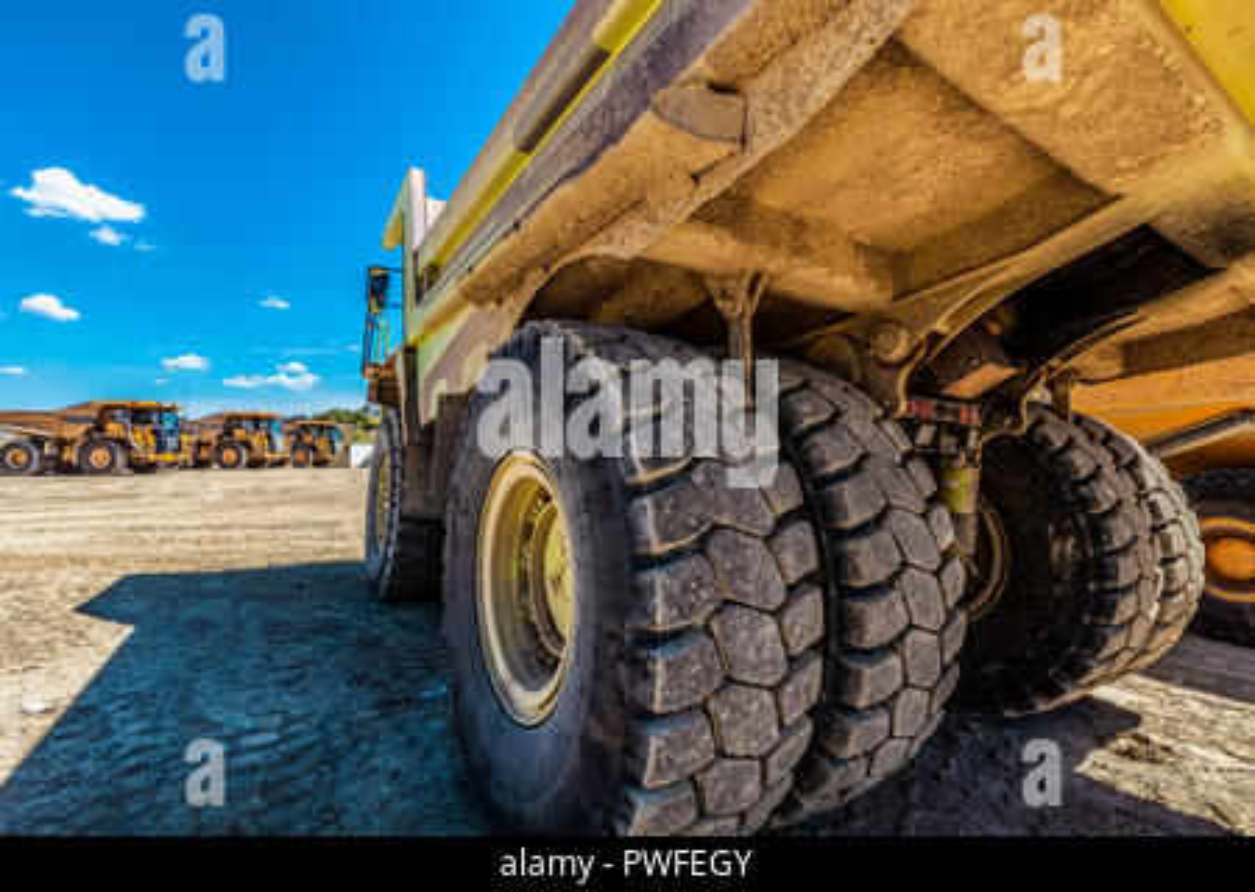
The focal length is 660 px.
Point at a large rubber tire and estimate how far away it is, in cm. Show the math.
Position in the image: (645, 631)
Edge pixels: (617, 330), (662, 832)
Span in the image = sqrt((662 - 617)^2 + (832 - 330)^2) = 504 px
Physical span ≈ 181.8 cm
Distance from the camera = focal length * physical span / span in the image = 660 * 181.8 / 504 = 238.1 cm
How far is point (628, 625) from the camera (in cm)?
228.7
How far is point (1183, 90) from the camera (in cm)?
195.0
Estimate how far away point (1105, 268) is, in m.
3.263
